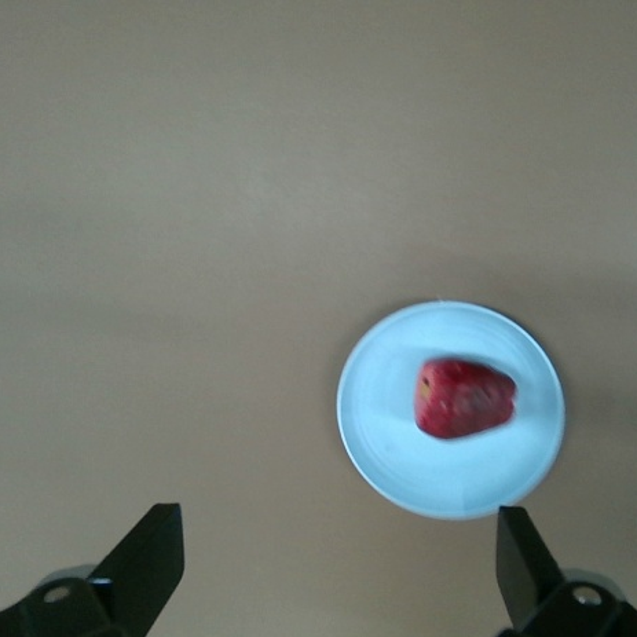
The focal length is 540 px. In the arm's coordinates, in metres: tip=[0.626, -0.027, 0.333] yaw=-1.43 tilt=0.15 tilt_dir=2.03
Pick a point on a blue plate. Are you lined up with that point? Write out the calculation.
Blue plate: at (461, 478)
Spot straight below the gripper: (414, 354)
Gap right in the image ≈ 0.043 m
Gap up in the image ≈ -0.118 m
Image right, in the arm's axes = (cos(yaw), sin(yaw)) = (cos(-1.43), sin(-1.43)) = (0.140, -0.990)
Image up, in the arm's axes = (-sin(yaw), cos(yaw)) = (0.990, 0.140)
Move = gap right × image right + gap up × image up = 0.043 × (0.140, -0.990) + (-0.118) × (0.990, 0.140) = (-0.111, -0.059) m
Target = tip + move = (0.626, -0.027) + (-0.111, -0.059) = (0.515, -0.086) m
Distance to move = √((-0.111)² + (-0.059)²) = 0.126 m
Lined up (within 0.02 m)? 0.126 ≥ 0.02, so no
